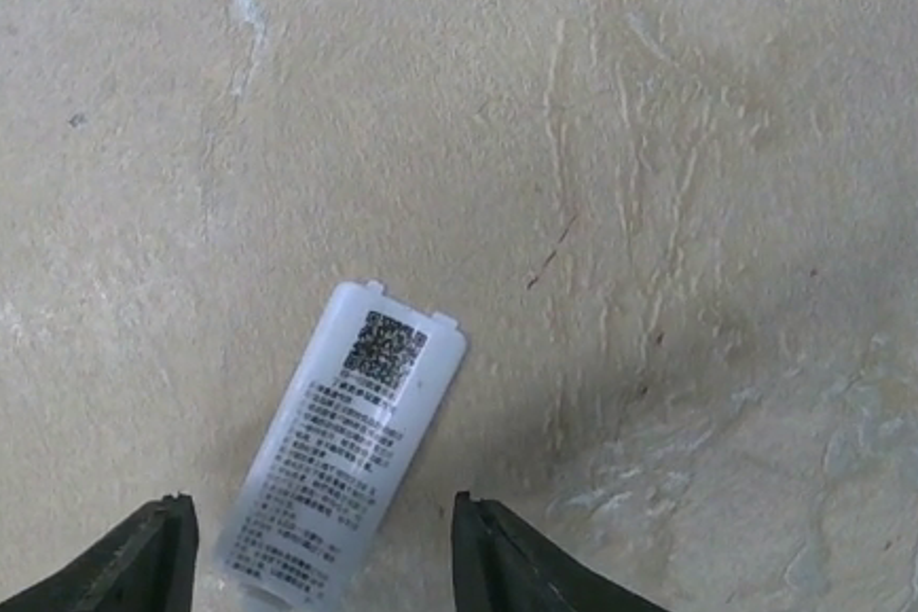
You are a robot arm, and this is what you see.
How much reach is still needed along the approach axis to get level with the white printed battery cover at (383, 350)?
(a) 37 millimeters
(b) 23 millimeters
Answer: b
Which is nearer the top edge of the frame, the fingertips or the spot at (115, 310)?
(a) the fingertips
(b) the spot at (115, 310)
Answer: b
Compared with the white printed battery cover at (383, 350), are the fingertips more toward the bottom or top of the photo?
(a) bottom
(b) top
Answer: a
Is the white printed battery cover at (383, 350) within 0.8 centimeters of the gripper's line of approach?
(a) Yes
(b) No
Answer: b
